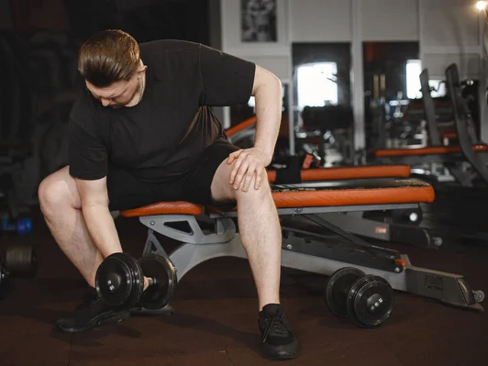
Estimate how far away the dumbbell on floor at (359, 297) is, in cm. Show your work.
Endpoints: (325, 297), (393, 297)
Actual size: about 19.3 cm
Apparent size = 393 - 325 = 68 px
Focal length: about 620 px
Depth = focal length * actual size / apparent size = 620 * 19.3 / 68 = 176.0 cm
